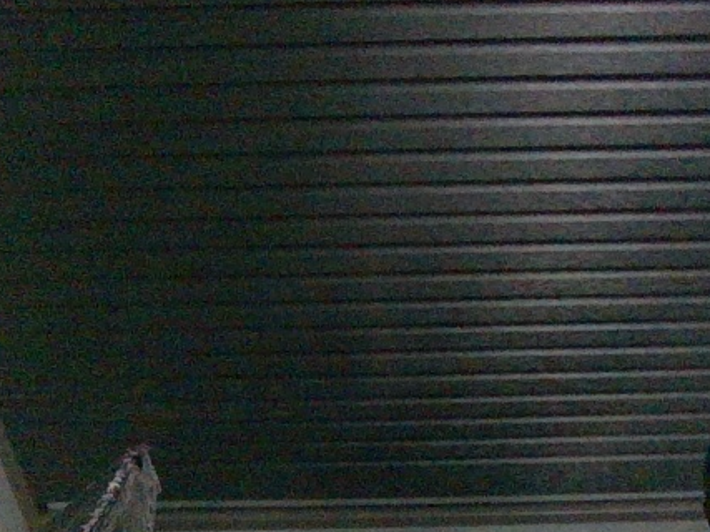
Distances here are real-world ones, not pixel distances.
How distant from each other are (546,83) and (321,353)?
25.1cm

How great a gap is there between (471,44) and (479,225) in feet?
0.394

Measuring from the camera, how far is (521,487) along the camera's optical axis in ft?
1.912

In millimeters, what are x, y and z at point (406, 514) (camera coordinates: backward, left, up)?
(-602, -48, -231)

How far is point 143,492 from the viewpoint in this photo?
0.309 feet

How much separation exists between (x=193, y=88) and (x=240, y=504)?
1.210 feet

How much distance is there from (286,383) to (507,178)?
23.3cm

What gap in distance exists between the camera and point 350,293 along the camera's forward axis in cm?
49.7

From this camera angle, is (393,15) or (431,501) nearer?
(393,15)

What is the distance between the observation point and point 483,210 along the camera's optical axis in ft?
1.540

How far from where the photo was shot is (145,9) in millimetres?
417

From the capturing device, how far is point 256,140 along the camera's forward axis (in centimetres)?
45.0

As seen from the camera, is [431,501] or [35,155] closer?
[35,155]

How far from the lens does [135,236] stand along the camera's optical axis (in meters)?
0.478

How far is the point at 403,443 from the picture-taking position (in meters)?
0.562

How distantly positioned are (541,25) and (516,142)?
0.071 metres

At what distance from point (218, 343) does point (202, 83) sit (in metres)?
0.192

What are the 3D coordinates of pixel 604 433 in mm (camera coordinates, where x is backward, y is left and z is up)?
(-553, -211, -142)

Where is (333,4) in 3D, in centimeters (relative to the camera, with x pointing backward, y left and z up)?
(-41.4, 1.3, 15.5)

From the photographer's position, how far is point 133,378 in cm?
53.1
